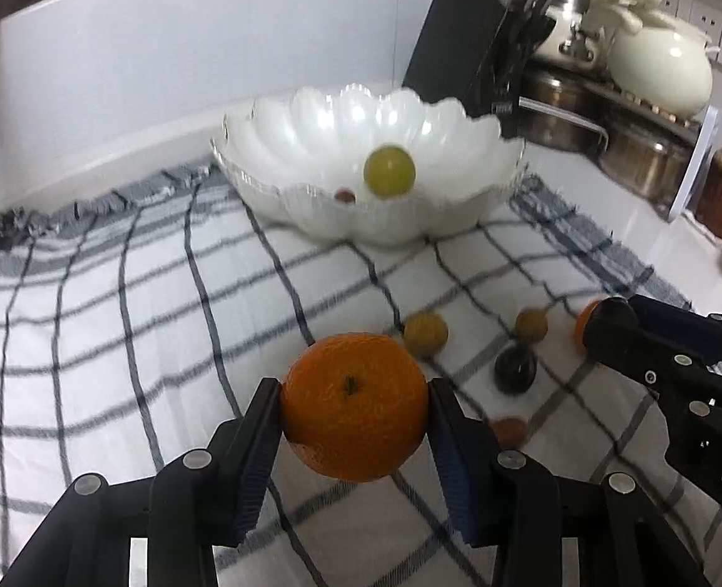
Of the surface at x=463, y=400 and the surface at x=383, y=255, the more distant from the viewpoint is the surface at x=383, y=255.
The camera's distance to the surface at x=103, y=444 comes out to 0.168 metres.
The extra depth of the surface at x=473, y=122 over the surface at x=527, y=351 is 0.171 metres.
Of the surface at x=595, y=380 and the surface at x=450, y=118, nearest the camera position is the surface at x=595, y=380.
